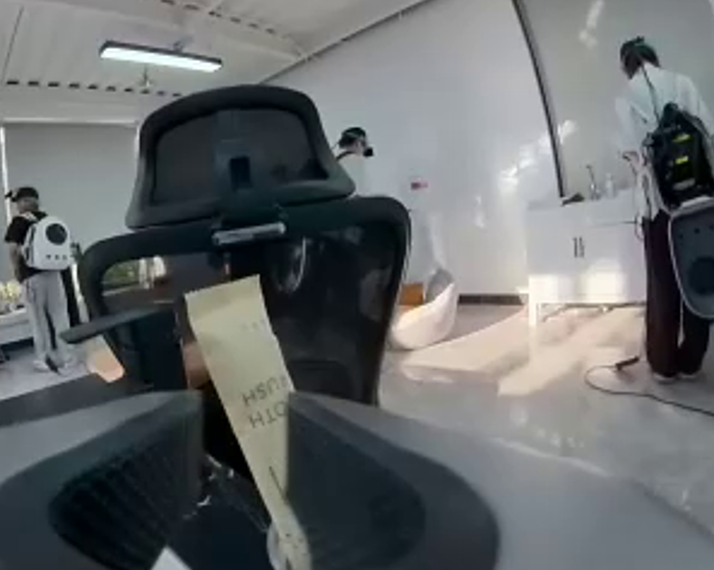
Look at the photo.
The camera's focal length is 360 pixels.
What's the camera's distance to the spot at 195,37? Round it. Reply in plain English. Roughly 2.5 meters.
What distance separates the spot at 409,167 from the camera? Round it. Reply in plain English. 3.3 meters.
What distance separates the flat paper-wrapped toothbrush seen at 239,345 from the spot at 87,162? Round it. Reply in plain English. About 4.4 meters, straight-line.
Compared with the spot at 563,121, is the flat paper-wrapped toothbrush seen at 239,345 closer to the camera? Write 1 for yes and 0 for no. 1
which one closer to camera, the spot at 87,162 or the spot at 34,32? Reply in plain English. The spot at 34,32 is closer.
